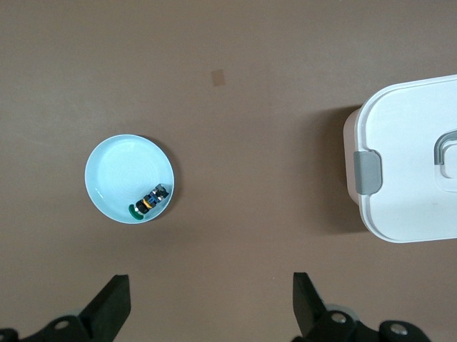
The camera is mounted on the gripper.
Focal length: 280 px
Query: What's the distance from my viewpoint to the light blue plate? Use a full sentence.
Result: The light blue plate appears at a camera distance of 57.2 centimeters.
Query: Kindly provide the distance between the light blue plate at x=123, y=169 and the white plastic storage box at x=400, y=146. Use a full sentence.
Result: Measured in 3D, the distance from the light blue plate at x=123, y=169 to the white plastic storage box at x=400, y=146 is 50.0 centimeters.
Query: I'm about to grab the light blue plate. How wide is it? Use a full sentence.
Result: In reality, the light blue plate is 18.5 centimeters wide.
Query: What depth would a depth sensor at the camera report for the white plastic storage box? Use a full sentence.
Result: The camera sees the white plastic storage box at a depth of 39.3 centimeters.
